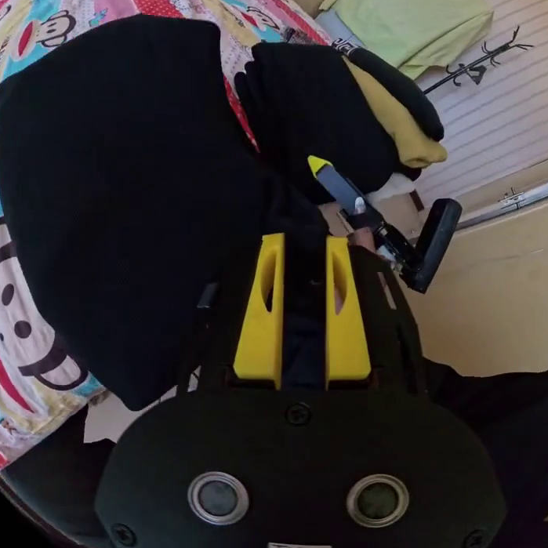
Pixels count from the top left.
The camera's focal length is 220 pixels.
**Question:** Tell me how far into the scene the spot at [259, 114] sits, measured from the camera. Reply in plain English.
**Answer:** The distance between the lens and the spot at [259, 114] is 41 cm.

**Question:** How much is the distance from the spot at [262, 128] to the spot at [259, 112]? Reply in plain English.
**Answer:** The straight-line distance between the spot at [262, 128] and the spot at [259, 112] is 4 cm.

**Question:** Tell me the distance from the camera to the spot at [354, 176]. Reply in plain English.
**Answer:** The distance from the camera to the spot at [354, 176] is 46 cm.

